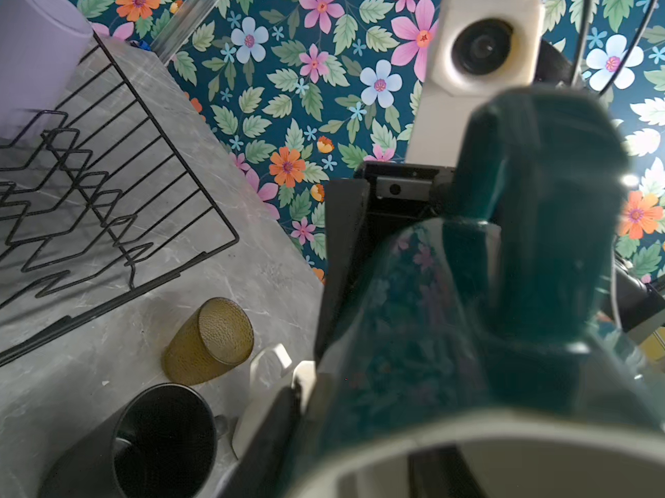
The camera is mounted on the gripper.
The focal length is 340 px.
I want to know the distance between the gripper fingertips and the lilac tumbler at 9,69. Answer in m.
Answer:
roughly 0.417 meters
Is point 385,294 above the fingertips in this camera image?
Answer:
yes
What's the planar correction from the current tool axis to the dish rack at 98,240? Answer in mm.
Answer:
292 millimeters to the left, 121 millimeters down
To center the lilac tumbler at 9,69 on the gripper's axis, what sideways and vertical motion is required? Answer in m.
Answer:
0.309 meters to the left, 0.055 meters up
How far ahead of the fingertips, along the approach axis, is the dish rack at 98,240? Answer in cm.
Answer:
roughly 28.4 centimeters
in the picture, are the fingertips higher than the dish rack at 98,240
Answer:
no
